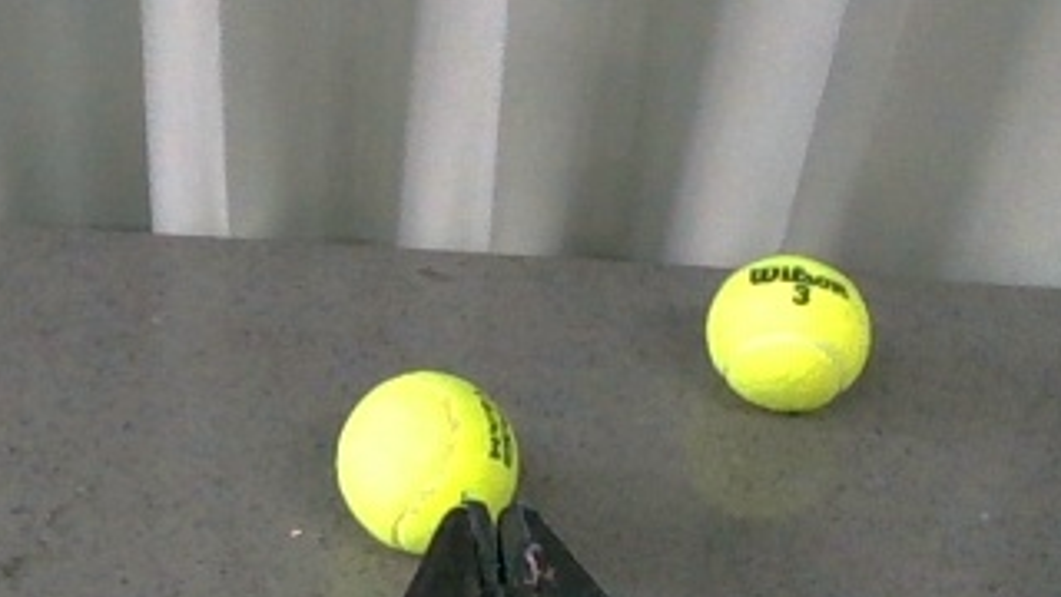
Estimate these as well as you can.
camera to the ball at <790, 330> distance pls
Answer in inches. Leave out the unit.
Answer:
22.3
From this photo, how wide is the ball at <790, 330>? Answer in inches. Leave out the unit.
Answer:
2.7
